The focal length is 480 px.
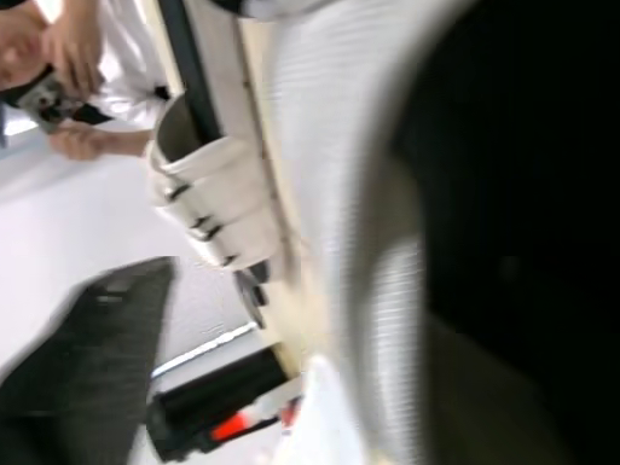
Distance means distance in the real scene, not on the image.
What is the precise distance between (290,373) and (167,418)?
13.6cm

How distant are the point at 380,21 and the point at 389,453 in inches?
2.35

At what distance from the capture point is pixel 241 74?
0.929ft

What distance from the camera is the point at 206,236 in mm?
329

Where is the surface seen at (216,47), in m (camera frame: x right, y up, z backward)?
(-0.053, 0.105, -0.269)

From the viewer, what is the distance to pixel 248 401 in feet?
1.618

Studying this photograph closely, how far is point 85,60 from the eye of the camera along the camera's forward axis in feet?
2.646

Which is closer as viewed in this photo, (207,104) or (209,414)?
(207,104)

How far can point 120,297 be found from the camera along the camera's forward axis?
0.080 m

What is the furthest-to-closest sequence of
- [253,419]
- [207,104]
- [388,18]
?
[253,419] > [207,104] > [388,18]

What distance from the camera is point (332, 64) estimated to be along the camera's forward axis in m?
0.072

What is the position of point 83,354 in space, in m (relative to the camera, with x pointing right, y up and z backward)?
(-0.032, -0.017, -0.066)

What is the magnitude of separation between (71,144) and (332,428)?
873 mm

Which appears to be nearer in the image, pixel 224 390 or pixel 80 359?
pixel 80 359

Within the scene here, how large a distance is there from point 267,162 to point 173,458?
33.3 cm

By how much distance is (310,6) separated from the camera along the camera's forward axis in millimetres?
78

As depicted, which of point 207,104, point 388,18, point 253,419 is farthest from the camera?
point 253,419

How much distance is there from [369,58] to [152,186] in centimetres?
27.1

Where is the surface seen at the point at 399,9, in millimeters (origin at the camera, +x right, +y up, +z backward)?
(12, 29, -62)

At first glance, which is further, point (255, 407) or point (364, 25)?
point (255, 407)

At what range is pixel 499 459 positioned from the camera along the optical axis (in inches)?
2.80

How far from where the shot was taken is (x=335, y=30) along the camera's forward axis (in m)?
0.072
